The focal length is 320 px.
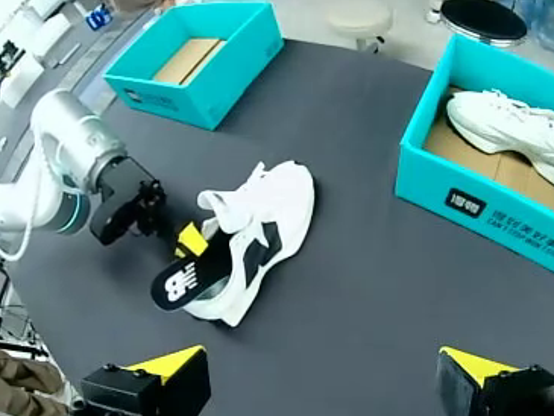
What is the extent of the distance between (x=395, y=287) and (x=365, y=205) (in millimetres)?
144

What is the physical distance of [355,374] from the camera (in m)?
0.41

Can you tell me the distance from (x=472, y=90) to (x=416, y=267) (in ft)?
1.29

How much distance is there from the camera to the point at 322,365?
1.396 ft

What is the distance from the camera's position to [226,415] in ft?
1.41

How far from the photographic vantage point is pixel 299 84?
66.6 cm

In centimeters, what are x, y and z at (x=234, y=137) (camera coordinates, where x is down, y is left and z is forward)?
(-14.7, 9.0, 65.1)

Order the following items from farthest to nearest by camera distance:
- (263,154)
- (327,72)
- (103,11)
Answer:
(103,11), (327,72), (263,154)

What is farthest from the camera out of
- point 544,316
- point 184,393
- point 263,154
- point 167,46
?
point 167,46

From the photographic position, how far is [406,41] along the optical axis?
5.560ft

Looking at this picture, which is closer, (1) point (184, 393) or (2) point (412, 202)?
(1) point (184, 393)

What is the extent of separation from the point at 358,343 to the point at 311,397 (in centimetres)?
10.8

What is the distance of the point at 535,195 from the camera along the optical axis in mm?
421

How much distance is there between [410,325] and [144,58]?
92.9 centimetres

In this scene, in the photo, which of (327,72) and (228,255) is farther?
(327,72)

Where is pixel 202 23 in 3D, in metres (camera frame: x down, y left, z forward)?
(-0.536, 0.233, 0.803)

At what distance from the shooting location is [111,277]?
605 millimetres

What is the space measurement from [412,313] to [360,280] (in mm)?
94

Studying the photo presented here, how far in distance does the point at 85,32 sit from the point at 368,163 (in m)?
1.77

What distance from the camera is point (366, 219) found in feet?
1.63

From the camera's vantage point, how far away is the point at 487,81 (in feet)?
1.58

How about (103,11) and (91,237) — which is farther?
(103,11)

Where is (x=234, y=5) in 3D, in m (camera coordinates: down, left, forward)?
(-0.508, 0.124, 0.682)
